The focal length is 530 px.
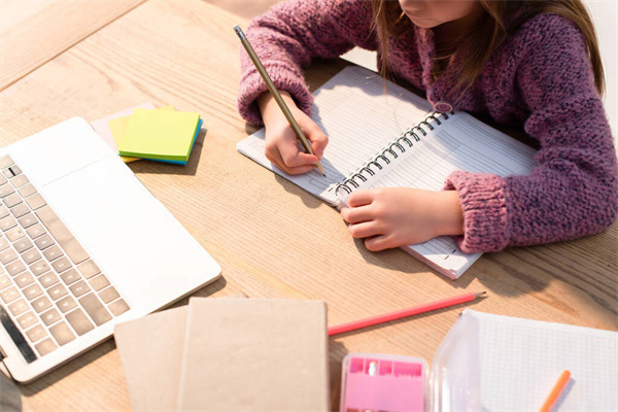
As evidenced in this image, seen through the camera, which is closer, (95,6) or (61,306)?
(61,306)

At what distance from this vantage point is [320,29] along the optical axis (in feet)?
2.82

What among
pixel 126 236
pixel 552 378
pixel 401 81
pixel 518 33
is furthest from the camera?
pixel 401 81

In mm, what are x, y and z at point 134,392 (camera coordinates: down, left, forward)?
(162, 152, 461)

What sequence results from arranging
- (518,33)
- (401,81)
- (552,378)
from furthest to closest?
(401,81)
(518,33)
(552,378)

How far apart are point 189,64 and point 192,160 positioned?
204 millimetres

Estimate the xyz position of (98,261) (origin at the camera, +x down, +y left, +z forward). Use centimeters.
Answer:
(6, 23, 57)

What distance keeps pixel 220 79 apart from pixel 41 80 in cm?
27

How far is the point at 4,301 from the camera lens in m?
0.54

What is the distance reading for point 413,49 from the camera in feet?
2.73

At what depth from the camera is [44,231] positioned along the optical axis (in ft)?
1.95

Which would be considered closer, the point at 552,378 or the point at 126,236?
the point at 552,378

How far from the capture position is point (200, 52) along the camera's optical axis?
0.85 meters

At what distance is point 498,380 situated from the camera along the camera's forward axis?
499mm

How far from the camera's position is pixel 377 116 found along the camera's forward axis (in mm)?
761

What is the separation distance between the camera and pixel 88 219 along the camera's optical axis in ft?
1.99

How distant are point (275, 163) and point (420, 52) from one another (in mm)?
298

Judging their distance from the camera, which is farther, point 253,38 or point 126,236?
point 253,38

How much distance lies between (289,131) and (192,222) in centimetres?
18

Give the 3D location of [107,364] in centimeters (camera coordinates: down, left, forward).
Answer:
(15, 19, 51)

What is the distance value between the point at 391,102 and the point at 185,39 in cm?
35

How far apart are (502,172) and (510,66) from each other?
0.50 ft

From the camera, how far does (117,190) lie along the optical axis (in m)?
0.64
